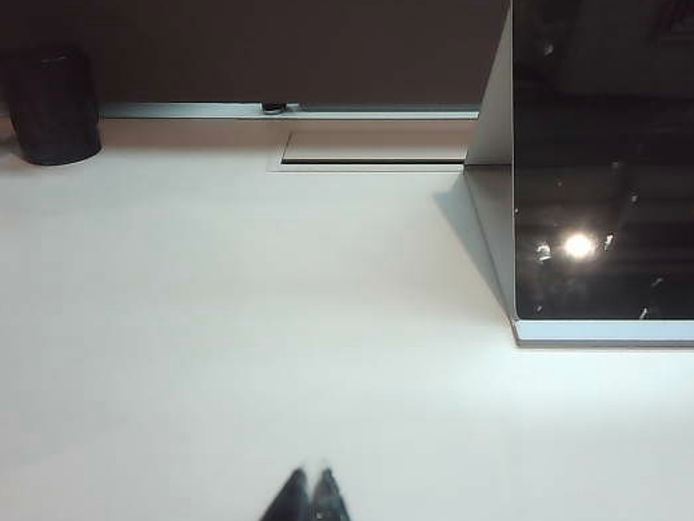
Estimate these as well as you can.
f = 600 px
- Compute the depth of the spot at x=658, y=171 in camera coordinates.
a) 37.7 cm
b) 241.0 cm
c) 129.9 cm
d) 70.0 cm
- a) 37.7 cm
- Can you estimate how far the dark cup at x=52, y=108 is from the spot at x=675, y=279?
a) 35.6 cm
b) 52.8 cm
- b) 52.8 cm
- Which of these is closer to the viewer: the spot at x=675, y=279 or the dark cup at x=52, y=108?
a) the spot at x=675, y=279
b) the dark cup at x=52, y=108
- a) the spot at x=675, y=279
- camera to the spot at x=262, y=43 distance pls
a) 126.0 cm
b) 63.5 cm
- b) 63.5 cm
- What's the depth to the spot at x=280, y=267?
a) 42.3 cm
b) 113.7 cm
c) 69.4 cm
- a) 42.3 cm
